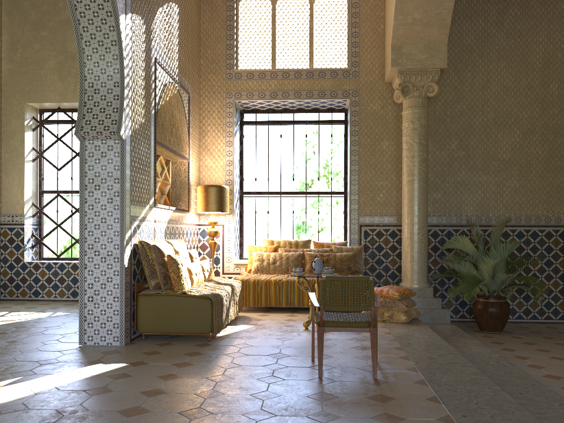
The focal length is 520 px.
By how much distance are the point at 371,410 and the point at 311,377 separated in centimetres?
128

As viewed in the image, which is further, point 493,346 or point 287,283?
point 287,283

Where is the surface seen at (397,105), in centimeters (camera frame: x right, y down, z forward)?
(278, -255, 1261)

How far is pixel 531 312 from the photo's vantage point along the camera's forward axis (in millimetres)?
12163

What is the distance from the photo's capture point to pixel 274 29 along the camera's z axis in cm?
1317

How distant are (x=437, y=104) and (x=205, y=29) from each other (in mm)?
5938

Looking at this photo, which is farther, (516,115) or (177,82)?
(516,115)

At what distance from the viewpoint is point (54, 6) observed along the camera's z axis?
1334 centimetres

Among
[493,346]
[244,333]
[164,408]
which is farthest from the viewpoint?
[493,346]

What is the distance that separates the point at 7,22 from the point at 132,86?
24.2 feet

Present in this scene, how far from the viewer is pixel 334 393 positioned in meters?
5.47

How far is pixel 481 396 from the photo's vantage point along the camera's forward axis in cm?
540

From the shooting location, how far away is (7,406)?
198 inches

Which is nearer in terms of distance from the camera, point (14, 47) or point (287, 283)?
point (287, 283)

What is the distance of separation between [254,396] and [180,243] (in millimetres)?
5262

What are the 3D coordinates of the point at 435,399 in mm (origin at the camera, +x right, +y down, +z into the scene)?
(1581, 1938, 5269)

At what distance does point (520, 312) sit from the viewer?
12182 mm

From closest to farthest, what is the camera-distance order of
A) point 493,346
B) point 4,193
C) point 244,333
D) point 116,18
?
1. point 116,18
2. point 244,333
3. point 493,346
4. point 4,193

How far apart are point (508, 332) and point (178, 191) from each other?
305 inches

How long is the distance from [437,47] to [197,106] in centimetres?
564

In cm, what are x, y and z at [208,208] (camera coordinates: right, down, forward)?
(-164, -6, 1167)

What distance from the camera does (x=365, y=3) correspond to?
41.9ft

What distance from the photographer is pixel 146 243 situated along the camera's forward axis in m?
8.44
